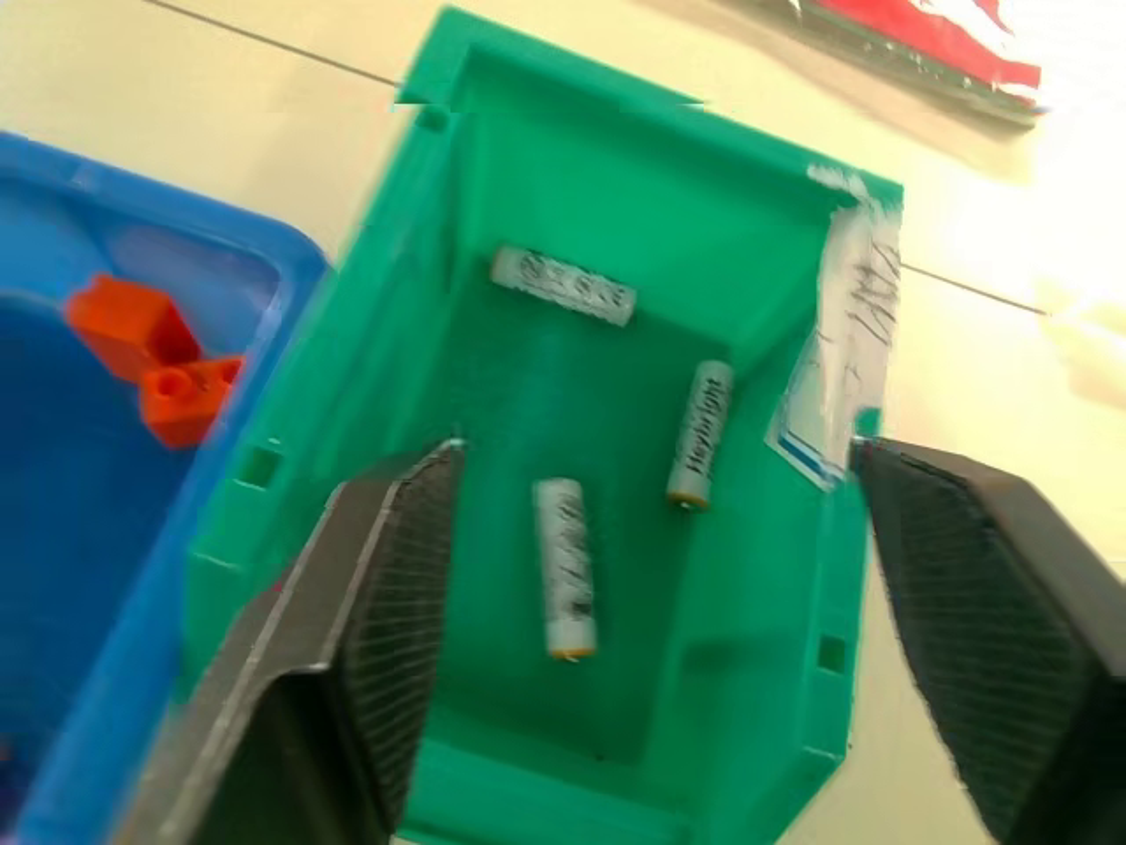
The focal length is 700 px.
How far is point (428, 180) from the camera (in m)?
0.164
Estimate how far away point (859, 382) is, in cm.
15.7
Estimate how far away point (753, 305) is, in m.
0.231
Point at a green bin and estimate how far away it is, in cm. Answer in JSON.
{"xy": [530, 122], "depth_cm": 19.3}
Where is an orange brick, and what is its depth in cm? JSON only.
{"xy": [131, 324], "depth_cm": 18.0}
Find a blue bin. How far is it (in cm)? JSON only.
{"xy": [182, 238], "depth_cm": 17.4}
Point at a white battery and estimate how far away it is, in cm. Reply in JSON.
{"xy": [569, 286], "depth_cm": 24.3}
